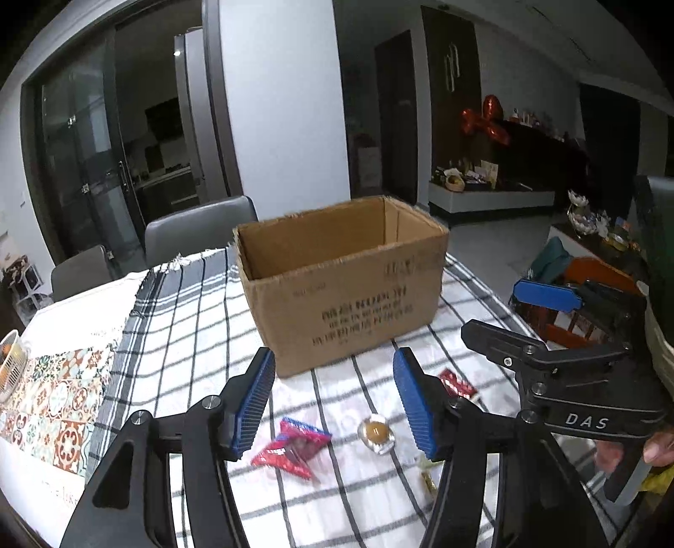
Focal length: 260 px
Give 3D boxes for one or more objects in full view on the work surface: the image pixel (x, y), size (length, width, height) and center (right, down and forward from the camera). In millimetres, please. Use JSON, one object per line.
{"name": "red candy packet", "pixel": [297, 442], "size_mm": [65, 55, 33], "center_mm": [-41, 174, 211]}

